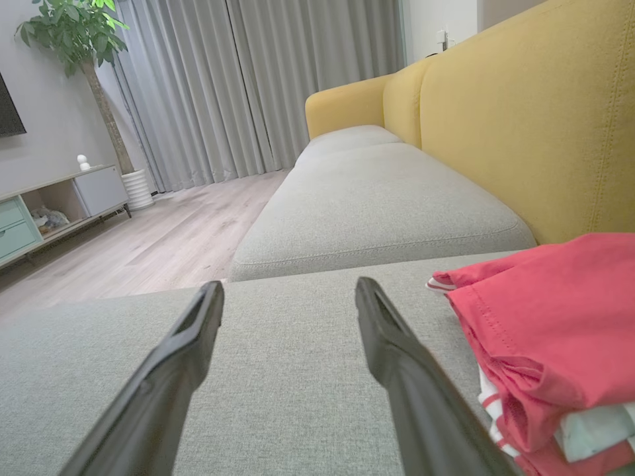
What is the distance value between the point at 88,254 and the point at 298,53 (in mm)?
2672

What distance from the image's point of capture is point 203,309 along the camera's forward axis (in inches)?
3.53

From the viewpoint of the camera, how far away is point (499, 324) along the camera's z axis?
20.9cm

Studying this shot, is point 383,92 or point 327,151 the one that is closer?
point 327,151

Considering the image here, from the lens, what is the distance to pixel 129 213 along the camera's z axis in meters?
2.92

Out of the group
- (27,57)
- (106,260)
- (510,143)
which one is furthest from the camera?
(27,57)

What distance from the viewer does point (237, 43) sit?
3312 millimetres

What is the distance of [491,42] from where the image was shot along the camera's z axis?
0.78 metres

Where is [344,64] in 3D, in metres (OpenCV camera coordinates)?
(0.258, -1.693, 3.361)

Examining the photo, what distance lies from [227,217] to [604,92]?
2063 mm

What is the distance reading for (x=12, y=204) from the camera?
178.1 centimetres

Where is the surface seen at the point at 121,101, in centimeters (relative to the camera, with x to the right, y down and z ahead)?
(-216.2, -151.4, 349.8)

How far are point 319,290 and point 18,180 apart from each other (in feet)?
9.39

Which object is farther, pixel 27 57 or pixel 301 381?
pixel 27 57

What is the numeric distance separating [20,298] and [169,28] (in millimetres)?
2996

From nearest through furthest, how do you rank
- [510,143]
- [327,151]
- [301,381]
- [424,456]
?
[424,456], [301,381], [510,143], [327,151]

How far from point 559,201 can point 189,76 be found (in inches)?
147.17

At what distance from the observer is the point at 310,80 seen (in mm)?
3417

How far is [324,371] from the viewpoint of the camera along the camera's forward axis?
0.804 feet

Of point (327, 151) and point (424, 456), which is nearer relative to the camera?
point (424, 456)

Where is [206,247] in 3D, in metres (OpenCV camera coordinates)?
(-0.608, 0.052, 1.744)

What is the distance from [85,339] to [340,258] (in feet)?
1.30

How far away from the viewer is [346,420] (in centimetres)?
20.4
